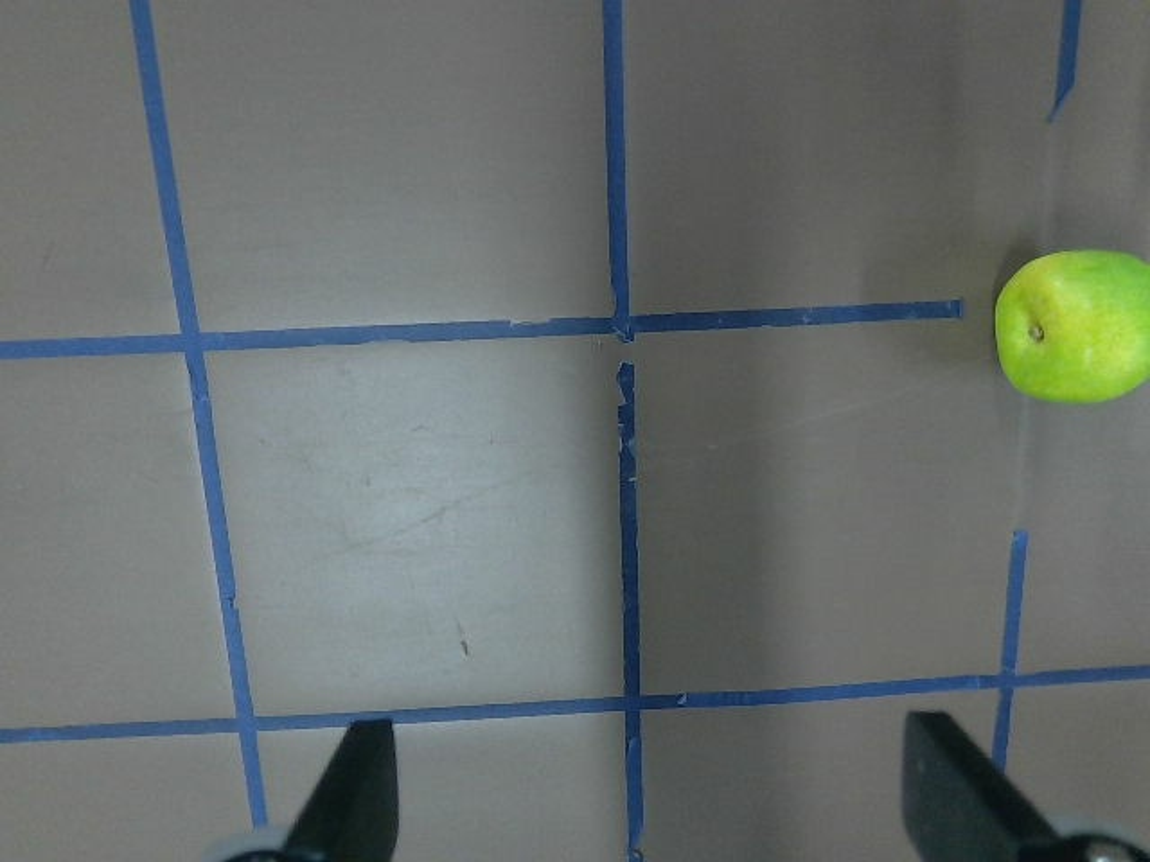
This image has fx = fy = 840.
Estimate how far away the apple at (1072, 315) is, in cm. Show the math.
True size: about 7.9 cm
Edge pixels: (1072, 252), (1072, 401)
Apparent size = 401 - 252 = 149 px
Depth = focal length * true size / apparent size = 840 * 7.9 / 149 = 44.5 cm
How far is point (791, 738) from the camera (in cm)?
55.9
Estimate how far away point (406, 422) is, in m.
0.489
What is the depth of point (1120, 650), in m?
0.549
